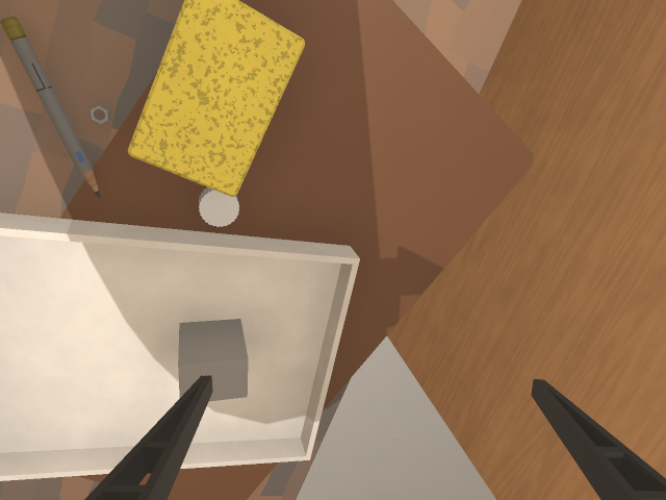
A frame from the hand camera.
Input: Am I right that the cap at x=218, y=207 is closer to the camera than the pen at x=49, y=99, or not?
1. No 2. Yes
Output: 1
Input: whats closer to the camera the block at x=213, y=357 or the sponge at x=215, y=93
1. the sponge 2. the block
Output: 1
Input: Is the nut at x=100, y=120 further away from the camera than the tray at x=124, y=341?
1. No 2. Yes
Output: 1
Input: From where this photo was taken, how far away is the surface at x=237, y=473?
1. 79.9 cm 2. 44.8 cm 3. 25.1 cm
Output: 2
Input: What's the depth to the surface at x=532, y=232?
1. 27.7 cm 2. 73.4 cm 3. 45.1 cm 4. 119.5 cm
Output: 2
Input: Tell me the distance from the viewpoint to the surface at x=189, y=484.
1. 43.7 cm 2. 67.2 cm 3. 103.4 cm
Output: 1
